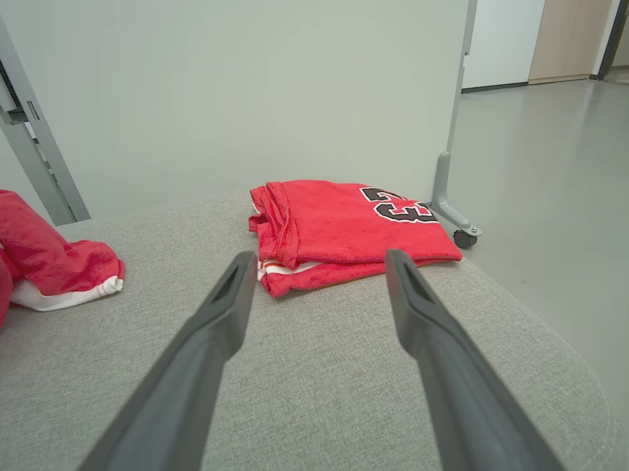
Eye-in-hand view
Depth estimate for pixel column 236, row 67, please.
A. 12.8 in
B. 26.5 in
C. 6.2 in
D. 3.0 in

B

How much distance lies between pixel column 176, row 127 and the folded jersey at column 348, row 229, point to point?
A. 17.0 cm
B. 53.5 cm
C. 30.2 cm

B

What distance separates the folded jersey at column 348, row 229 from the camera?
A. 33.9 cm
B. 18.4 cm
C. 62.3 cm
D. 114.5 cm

A

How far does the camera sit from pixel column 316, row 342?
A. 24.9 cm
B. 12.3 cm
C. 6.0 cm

A

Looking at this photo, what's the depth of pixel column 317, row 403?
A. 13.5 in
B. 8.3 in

B

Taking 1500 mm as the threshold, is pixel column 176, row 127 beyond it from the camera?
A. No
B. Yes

A

